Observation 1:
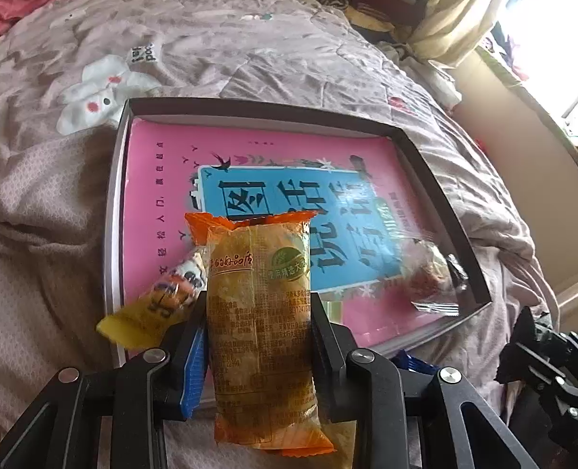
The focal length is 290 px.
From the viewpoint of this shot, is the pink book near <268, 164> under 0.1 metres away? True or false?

false

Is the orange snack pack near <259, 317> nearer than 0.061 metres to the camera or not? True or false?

false

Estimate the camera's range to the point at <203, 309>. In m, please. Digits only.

0.099

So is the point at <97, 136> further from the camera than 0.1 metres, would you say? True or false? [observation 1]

true

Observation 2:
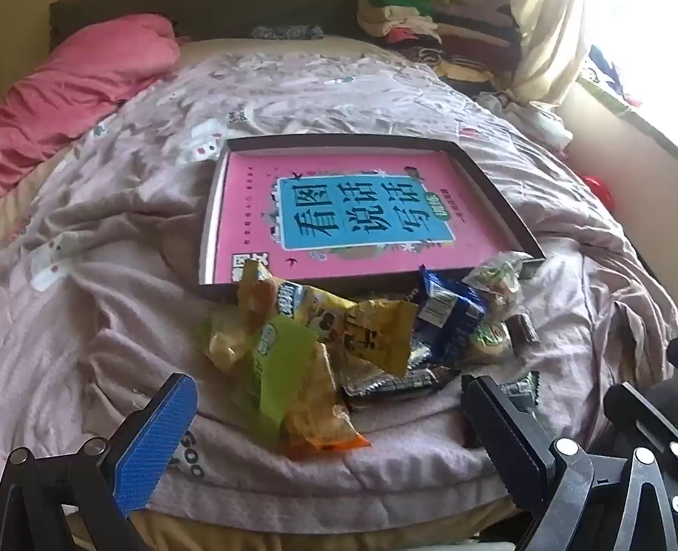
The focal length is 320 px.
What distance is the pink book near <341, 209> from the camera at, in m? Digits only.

0.319

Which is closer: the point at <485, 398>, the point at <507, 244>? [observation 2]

point at <485, 398>

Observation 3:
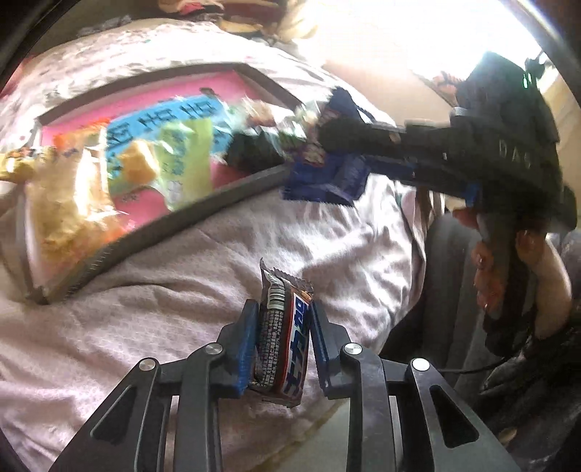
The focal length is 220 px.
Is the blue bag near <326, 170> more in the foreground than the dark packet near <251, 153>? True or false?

true

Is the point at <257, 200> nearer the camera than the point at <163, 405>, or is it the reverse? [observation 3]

point at <163, 405>

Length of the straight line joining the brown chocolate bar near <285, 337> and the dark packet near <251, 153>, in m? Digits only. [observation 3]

0.128

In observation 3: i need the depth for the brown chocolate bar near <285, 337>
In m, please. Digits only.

0.105

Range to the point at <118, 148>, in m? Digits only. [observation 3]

0.148

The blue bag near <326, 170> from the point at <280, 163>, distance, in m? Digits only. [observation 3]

0.061

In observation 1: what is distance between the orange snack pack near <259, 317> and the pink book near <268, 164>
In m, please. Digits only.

0.179

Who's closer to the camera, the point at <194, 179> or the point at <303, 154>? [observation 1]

point at <194, 179>

